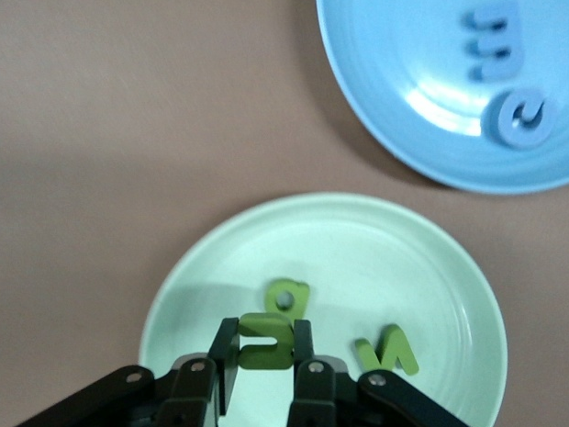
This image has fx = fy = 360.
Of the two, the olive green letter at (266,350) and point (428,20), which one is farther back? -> Point (428,20) is the farther one.
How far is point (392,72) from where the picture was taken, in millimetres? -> Roughly 189 mm from the viewpoint.
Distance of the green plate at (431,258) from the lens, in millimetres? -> It's 195 mm away.
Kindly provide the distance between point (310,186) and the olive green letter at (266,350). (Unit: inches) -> I'd say 3.6 in.
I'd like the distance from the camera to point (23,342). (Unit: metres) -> Close to 0.211 m.
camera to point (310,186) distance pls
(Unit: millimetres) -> Maybe 202 mm.
